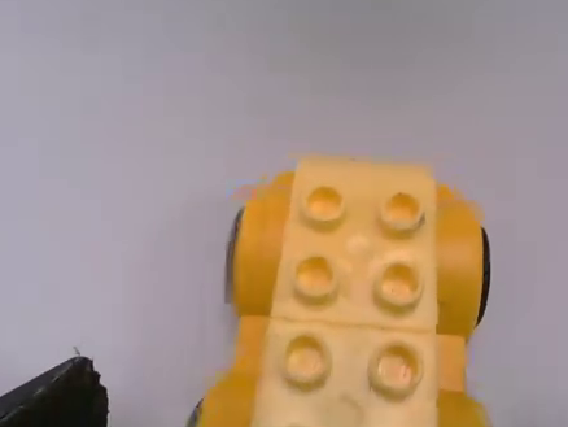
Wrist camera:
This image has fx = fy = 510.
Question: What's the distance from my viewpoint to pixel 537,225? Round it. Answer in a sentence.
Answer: Pixel 537,225 has a depth from the camera of 15cm.

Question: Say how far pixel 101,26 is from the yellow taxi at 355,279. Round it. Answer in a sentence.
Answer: The actual distance between pixel 101,26 and the yellow taxi at 355,279 is close to 16cm.

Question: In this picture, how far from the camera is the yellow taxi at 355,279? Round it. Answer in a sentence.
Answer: The yellow taxi at 355,279 is at a depth of 10cm.

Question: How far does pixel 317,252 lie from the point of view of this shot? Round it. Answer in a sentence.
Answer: The z-distance from the camera to pixel 317,252 is 10cm.

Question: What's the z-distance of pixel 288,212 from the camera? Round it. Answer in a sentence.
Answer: From the viewpoint of this photo, pixel 288,212 is 11cm away.

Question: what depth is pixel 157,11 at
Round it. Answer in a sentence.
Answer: Pixel 157,11 sits 21cm from the camera.

